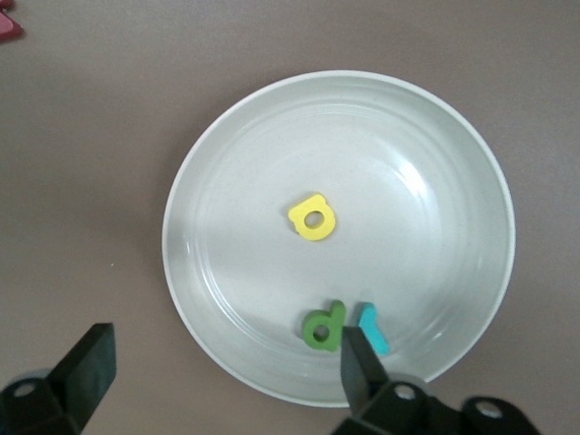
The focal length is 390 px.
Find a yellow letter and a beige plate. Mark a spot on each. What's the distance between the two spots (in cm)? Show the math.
Yellow letter: pixel (314, 216), depth ≈ 24.0 cm
Beige plate: pixel (234, 181), depth ≈ 23.6 cm
Offset across the image ≈ 5.3 cm
Depth offset = 24.0 - 23.6 = 0.4 cm
Straight-line distance = sqrt(offset across the image^2 + depth offset^2) = sqrt(5.3^2 + 0.4^2) = 5.3 cm
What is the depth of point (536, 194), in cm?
23.6
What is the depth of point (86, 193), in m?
0.253
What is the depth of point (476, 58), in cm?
22.6
